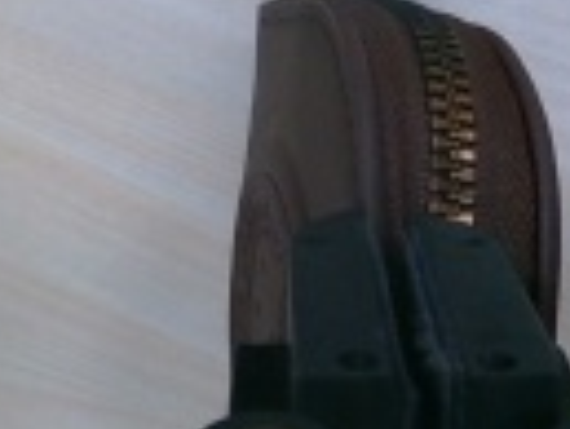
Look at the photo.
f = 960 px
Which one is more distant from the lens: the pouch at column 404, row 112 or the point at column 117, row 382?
The point at column 117, row 382.
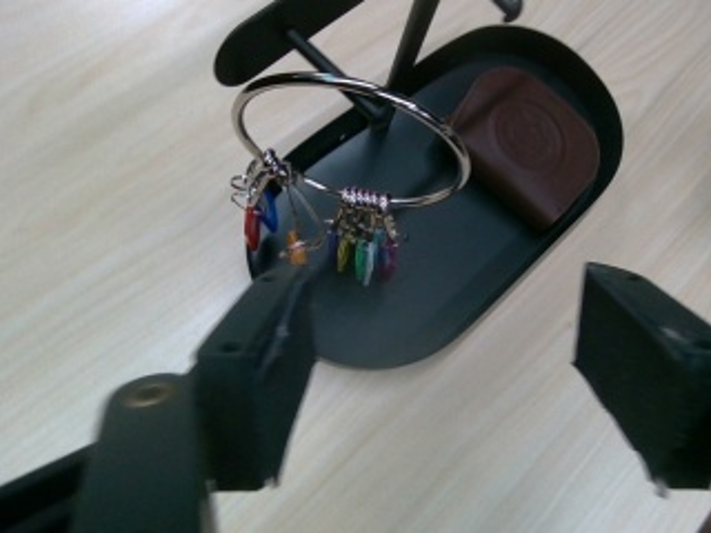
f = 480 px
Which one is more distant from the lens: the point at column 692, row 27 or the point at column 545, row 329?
The point at column 692, row 27.
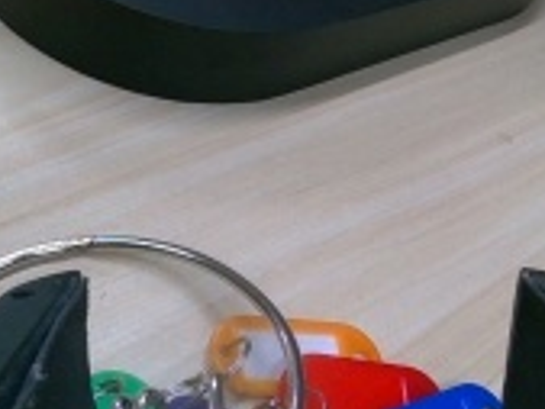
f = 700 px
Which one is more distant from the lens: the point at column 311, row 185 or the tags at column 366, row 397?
The point at column 311, row 185.
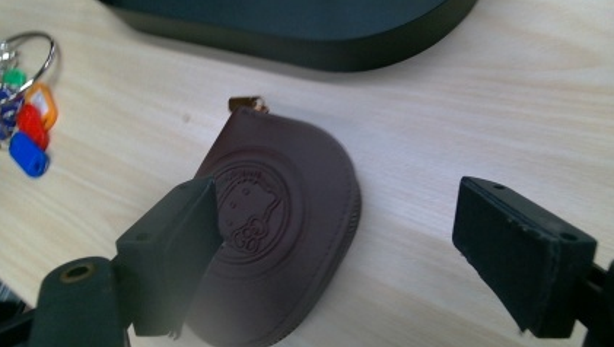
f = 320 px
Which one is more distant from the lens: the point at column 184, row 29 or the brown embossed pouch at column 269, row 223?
The point at column 184, row 29.
